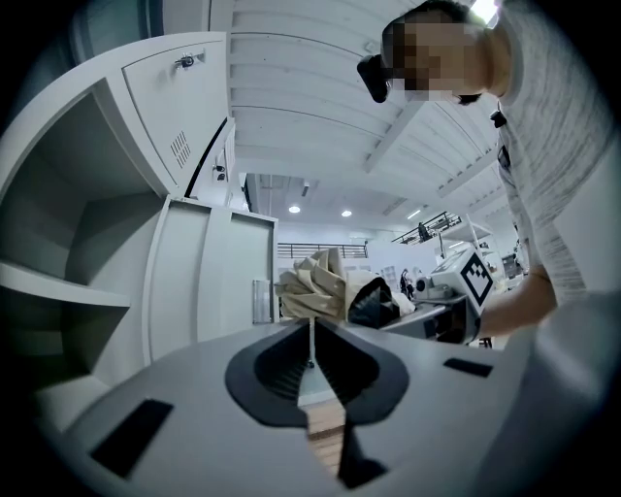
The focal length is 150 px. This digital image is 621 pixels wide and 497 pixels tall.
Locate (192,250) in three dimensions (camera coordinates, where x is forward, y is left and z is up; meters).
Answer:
(0.229, 0.221, -0.004)

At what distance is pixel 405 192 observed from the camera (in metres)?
2.029

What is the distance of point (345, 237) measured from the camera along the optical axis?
5.214 m

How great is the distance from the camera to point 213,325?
0.205 metres

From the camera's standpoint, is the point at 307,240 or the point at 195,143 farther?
the point at 307,240

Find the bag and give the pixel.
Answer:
(319, 284)

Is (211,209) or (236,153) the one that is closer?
(211,209)

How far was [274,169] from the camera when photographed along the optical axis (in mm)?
1584

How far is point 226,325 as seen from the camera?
0.757ft

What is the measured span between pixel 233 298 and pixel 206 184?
30.1cm

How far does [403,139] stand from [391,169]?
24.66 inches

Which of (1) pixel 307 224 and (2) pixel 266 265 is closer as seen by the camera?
(2) pixel 266 265

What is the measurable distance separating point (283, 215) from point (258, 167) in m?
3.035

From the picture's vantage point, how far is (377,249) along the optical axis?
18.817ft

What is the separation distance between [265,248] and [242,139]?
1734 mm

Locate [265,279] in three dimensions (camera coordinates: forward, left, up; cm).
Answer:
(30.3, 9.9, -6.5)

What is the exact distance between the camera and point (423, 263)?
4282 millimetres

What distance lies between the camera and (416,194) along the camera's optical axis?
6.876 feet
